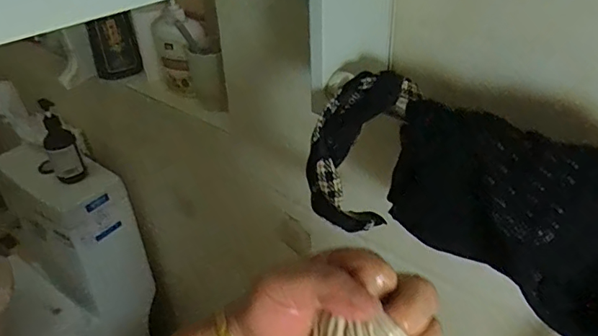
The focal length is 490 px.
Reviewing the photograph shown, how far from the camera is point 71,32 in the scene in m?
0.796

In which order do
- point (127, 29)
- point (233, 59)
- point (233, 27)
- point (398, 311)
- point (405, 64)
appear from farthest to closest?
point (127, 29) > point (233, 59) > point (233, 27) > point (405, 64) > point (398, 311)

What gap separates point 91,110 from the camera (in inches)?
40.90

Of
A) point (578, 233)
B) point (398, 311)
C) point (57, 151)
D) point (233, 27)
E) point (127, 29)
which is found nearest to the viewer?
point (398, 311)

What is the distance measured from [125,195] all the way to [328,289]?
0.896 metres

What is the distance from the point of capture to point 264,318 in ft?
0.818

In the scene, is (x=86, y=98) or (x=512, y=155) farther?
(x=86, y=98)

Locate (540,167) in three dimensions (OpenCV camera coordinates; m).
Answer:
(0.160, 0.000, 0.322)

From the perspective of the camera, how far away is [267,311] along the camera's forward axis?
0.813 ft

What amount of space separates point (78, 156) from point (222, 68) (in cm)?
44.6

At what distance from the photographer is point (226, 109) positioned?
2.630 feet

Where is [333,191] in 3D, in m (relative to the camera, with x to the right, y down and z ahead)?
(0.028, 0.019, 0.397)

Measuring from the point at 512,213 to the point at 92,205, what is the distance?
889 millimetres

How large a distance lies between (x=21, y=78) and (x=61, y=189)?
23.5 centimetres

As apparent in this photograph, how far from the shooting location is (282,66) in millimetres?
717

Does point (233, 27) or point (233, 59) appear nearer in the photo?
point (233, 27)

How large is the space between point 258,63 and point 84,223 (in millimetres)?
575

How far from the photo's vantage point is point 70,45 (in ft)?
2.758

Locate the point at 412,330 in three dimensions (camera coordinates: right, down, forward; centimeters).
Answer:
(5.4, 7.7, 23.1)

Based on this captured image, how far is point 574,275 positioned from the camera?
0.321 metres

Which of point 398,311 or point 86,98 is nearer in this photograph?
point 398,311

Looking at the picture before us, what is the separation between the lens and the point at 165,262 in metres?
1.109

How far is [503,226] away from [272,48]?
0.436 metres
